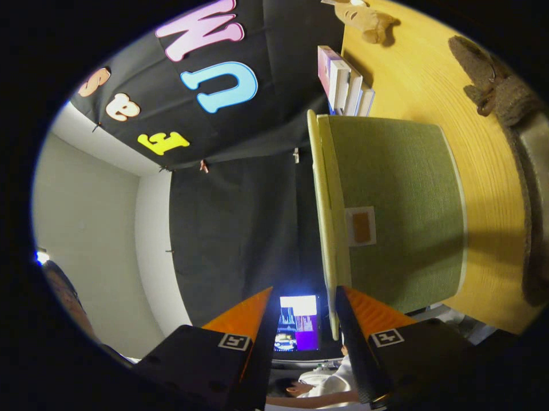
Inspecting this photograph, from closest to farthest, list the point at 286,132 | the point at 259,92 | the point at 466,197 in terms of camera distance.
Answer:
the point at 466,197
the point at 259,92
the point at 286,132

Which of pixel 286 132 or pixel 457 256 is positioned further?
pixel 286 132

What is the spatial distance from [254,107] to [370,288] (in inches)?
37.71

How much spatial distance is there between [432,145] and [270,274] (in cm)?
112.2

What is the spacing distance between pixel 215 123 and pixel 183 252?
1040mm

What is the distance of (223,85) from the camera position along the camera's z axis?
2.061 ft

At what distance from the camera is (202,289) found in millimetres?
1194

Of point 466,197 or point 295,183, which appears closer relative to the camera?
point 466,197

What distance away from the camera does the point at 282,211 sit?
112.8cm

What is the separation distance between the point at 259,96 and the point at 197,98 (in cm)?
29.9

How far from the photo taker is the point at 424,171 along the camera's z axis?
0.528 ft

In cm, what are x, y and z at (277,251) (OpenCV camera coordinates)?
(1.3, 31.7, 110.3)

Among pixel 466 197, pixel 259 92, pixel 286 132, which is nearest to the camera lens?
pixel 466 197

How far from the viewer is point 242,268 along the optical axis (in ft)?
3.735

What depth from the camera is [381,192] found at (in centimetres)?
16.7

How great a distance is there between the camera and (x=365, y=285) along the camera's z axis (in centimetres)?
15.7

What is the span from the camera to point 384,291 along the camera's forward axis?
15.3 cm

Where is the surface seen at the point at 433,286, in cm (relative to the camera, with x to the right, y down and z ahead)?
(18.6, 11.4, 14.3)

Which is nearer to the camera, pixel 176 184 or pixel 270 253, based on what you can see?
pixel 270 253

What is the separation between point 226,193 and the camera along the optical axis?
123.4 cm

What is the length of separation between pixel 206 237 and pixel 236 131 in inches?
31.93

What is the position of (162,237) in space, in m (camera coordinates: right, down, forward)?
(-0.956, 0.285, 1.360)

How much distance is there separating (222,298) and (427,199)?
4.485ft
